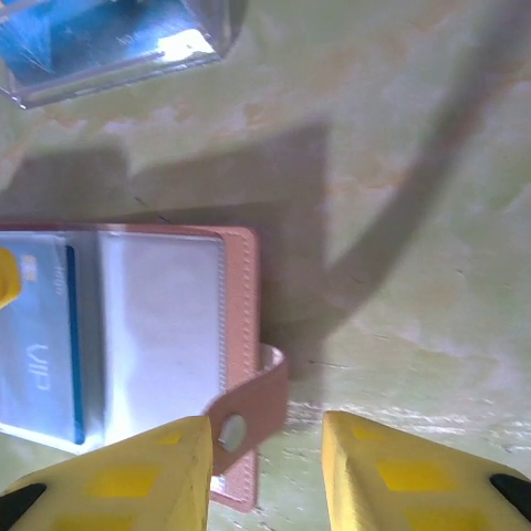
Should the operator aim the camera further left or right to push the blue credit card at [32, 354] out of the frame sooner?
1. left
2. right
2. right
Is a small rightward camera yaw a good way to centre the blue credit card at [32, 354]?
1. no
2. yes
1. no
